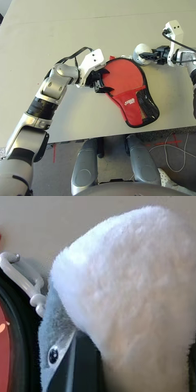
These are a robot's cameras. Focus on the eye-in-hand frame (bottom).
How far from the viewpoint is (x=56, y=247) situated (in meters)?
0.194

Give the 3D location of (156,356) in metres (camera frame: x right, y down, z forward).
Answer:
(0.017, 0.019, 0.097)

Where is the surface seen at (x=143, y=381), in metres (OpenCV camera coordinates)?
(0.013, 0.026, 0.097)

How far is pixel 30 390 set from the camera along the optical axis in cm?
15.9

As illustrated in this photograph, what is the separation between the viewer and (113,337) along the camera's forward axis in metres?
0.100

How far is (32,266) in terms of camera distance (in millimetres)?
195

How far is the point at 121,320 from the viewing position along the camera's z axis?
101 mm

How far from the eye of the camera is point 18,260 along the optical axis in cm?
19.7

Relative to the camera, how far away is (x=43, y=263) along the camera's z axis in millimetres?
194

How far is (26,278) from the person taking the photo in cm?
18.8

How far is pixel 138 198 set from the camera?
0.599 feet
